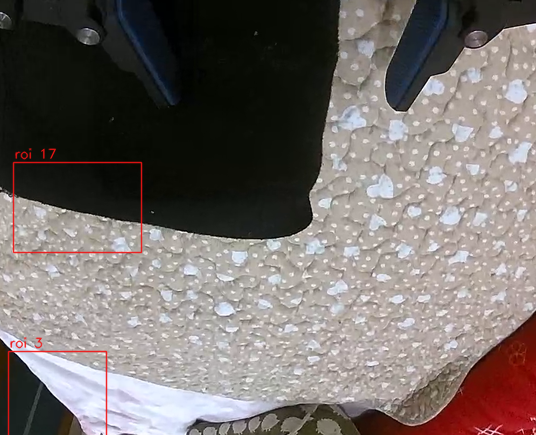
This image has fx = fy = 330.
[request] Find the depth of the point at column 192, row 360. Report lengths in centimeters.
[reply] Around 35.3 cm.
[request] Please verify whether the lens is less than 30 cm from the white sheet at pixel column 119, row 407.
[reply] no
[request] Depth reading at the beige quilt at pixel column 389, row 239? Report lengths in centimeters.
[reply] Estimated at 21.5 cm.
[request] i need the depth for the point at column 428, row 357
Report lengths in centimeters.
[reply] 34.2 cm, roughly.
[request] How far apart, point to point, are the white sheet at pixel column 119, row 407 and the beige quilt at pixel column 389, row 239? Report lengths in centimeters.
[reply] Best guess: 73.5 cm.
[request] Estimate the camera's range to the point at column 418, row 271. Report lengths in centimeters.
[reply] That's 23.5 cm.
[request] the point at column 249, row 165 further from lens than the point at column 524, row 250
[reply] no
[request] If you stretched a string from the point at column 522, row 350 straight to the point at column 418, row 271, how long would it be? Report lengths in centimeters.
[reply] About 21.1 cm.
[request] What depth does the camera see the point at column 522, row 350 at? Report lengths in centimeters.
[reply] Around 27.5 cm.
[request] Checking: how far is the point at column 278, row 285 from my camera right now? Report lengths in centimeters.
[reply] It's about 24.9 cm away.
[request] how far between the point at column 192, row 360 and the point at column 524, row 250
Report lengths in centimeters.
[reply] Around 35.4 cm.
